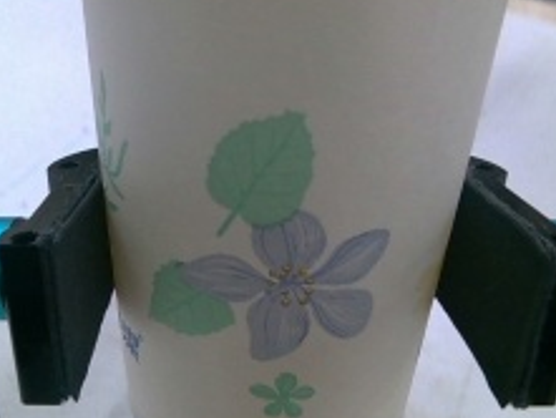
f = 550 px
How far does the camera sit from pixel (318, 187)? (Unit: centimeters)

About 7.2 cm.

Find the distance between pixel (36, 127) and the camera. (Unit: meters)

About 0.215 m.

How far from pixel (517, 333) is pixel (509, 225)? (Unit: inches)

About 0.6 in.

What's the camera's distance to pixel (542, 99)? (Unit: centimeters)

About 30.1 cm.

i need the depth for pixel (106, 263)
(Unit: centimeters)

About 9.2 cm.

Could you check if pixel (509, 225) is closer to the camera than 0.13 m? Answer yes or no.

Yes.

